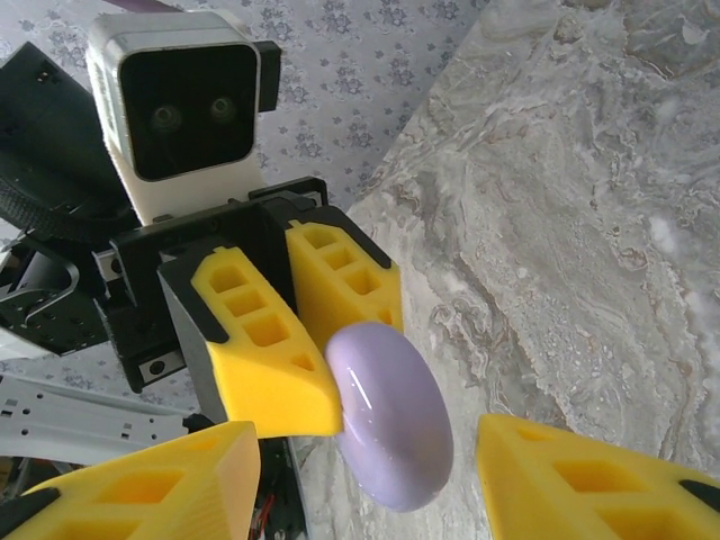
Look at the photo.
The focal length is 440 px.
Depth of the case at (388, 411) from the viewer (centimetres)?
9.9
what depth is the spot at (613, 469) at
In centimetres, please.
6.9
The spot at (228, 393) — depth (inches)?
4.8
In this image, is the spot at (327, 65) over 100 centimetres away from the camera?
No.
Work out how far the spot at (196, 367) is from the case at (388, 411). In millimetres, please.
72
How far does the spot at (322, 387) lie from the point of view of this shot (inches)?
4.3
